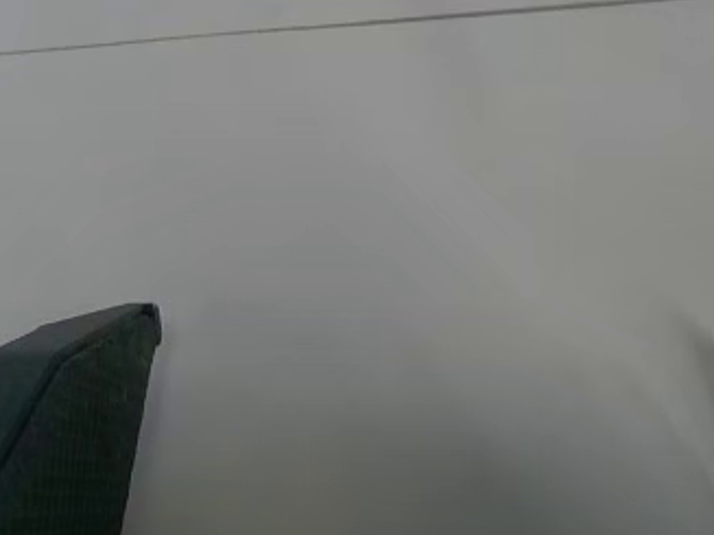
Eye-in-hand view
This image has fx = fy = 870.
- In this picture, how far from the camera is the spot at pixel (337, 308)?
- About 0.121m.
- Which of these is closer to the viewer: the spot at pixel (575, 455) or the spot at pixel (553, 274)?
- The spot at pixel (575, 455).
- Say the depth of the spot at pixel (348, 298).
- About 0.123m.
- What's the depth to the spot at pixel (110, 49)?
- About 0.167m.
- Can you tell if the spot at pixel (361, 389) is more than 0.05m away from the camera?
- Yes.
